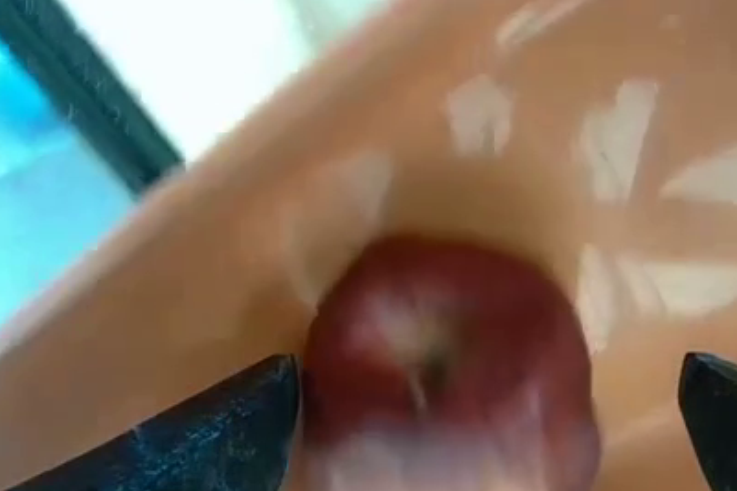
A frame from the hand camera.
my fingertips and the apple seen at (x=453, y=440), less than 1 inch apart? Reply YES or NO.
YES
